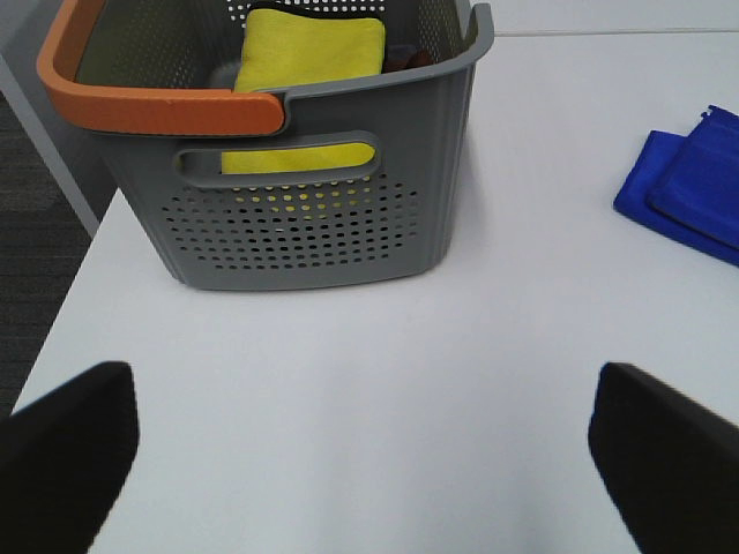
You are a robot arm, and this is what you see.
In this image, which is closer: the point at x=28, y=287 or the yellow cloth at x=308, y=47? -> the yellow cloth at x=308, y=47
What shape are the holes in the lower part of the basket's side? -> They are small and rounded, arranged in rows.
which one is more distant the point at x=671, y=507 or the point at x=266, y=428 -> The point at x=266, y=428 is the farther one.
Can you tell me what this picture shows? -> A grey plastic basket with an orange handle holds folded yellow fabric on a white table, with folded blue cloth off to the right and two dark gripper fingers at the lower edges.
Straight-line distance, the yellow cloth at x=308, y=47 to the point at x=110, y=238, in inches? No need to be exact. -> Around 10 inches.
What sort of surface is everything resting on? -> A plain white tabletop
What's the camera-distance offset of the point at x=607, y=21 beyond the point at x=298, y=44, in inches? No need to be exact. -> It's 4 inches farther away.
